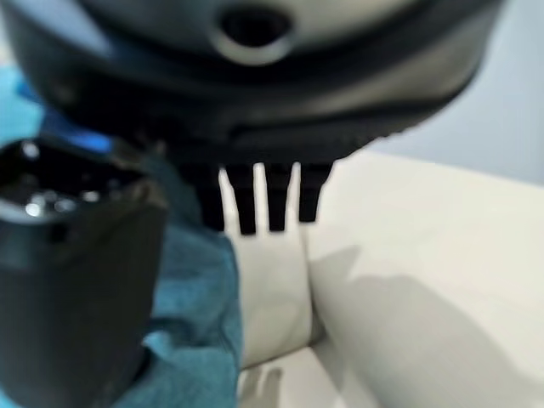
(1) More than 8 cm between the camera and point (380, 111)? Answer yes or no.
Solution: no
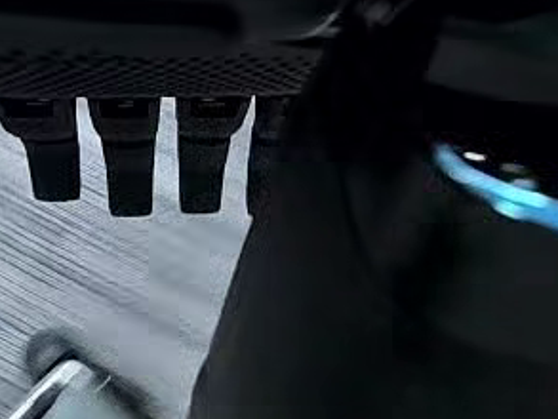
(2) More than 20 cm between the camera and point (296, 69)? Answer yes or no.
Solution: no
